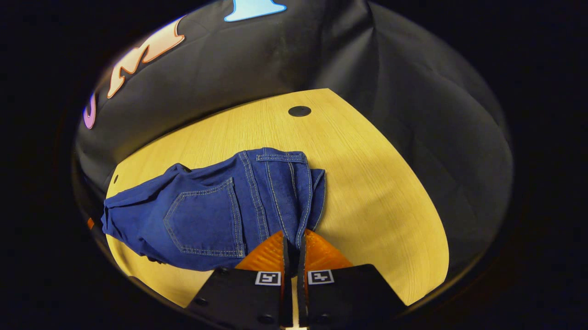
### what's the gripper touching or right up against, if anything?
The gripper's orange fingertips are right at the edge of the blue denim, but it's not clear whether they are gripping it.

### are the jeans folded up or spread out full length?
The jeans are folded up into a compact bundle.

### which one is more distant the spot at (x=218, y=190) or the spot at (x=180, y=106)
spot at (x=180, y=106)

### I'd like the distance from the camera to the jeans at pixel (x=238, y=201). Measure in m.
0.171

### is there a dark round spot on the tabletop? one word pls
Yes

